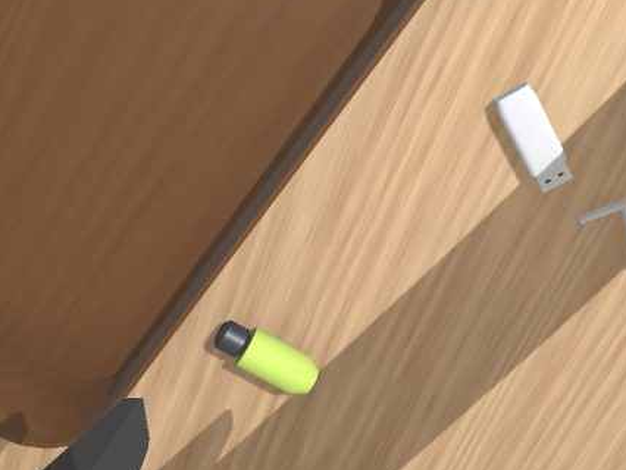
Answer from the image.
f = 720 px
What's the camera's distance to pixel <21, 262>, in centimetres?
About 34.2 centimetres.
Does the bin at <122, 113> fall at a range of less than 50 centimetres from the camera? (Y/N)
Y.
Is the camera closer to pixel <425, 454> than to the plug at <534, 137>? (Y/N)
N.
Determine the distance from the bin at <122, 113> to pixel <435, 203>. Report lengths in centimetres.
Close to 13.9 centimetres.
